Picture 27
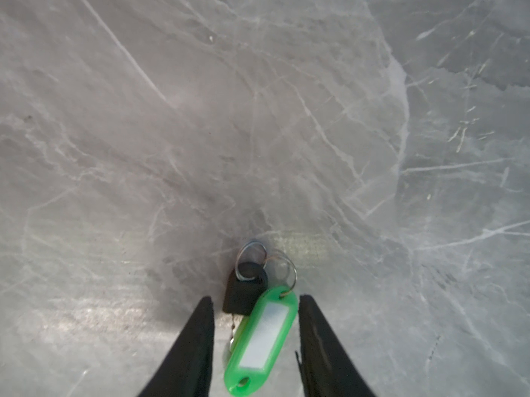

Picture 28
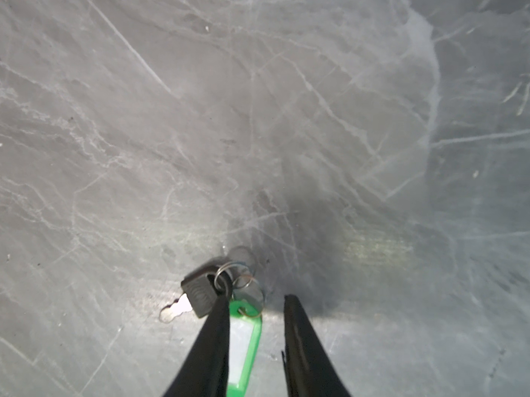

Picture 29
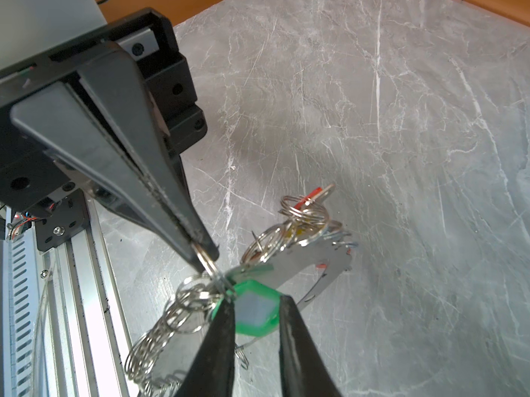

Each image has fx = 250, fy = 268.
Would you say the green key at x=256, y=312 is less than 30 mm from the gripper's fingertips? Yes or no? yes
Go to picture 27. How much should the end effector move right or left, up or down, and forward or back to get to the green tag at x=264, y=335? Looks like 4 mm right, 20 mm down and 2 mm forward.
